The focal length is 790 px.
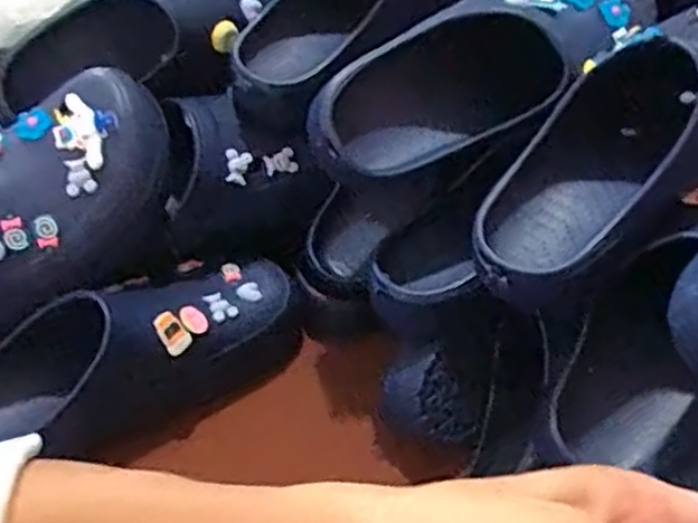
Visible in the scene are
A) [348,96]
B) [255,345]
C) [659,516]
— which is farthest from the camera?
[255,345]

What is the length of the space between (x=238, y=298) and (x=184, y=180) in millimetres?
100

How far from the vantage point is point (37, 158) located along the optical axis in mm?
579

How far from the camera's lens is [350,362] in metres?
0.673

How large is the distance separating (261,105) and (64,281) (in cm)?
19.7

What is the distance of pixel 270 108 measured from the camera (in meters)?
0.616

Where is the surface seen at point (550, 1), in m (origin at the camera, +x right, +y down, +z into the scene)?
(0.148, -0.190, 0.576)

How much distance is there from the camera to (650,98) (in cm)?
50.8

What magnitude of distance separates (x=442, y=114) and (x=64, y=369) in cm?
33.8

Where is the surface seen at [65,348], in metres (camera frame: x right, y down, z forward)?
(-0.208, 0.064, 0.594)

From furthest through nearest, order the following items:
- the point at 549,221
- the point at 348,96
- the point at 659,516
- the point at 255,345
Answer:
the point at 255,345
the point at 348,96
the point at 549,221
the point at 659,516

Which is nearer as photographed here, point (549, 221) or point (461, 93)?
point (549, 221)

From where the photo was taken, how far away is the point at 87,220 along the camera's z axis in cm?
58.1

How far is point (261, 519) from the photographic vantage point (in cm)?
27.9

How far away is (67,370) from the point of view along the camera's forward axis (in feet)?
1.971

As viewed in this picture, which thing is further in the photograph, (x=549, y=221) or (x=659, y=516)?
(x=549, y=221)

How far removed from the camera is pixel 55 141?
1.902 ft

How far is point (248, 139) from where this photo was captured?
0.628 m

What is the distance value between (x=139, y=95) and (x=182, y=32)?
74 millimetres

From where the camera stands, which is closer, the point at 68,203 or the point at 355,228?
the point at 68,203

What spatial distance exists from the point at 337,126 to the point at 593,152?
0.177 m

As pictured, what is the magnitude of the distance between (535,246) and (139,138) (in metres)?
0.303

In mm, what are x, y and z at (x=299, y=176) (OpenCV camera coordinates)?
(-40, -69, 646)
